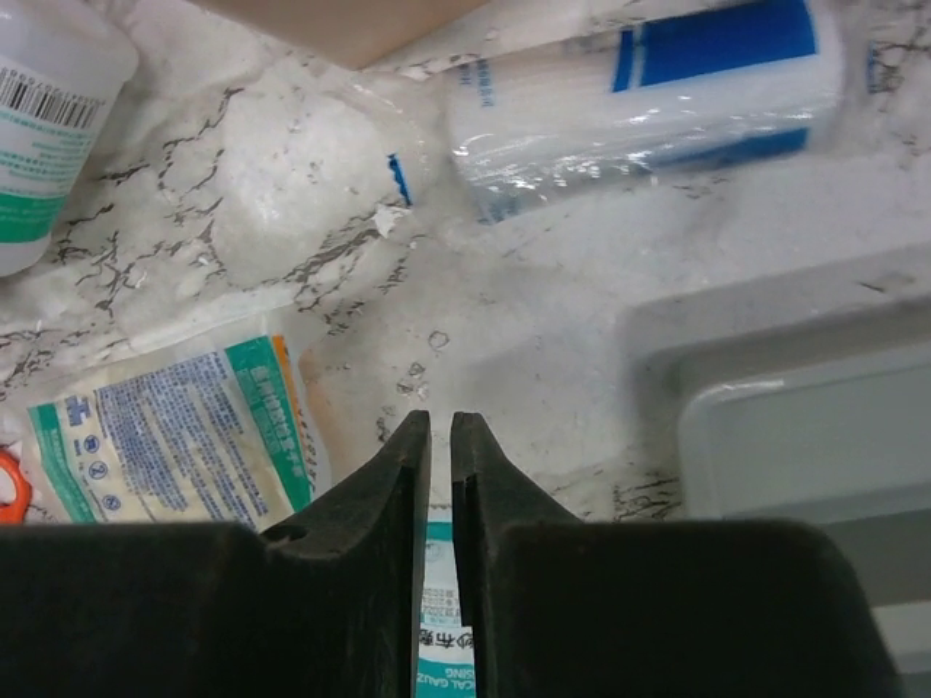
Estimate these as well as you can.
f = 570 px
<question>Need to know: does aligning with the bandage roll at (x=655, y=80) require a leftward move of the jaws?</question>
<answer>Nope.</answer>
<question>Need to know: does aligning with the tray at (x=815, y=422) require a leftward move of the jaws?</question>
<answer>Nope.</answer>
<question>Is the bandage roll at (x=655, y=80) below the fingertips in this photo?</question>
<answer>Nope.</answer>
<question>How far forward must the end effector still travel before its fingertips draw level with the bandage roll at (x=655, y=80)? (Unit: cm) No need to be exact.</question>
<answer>3 centimetres.</answer>
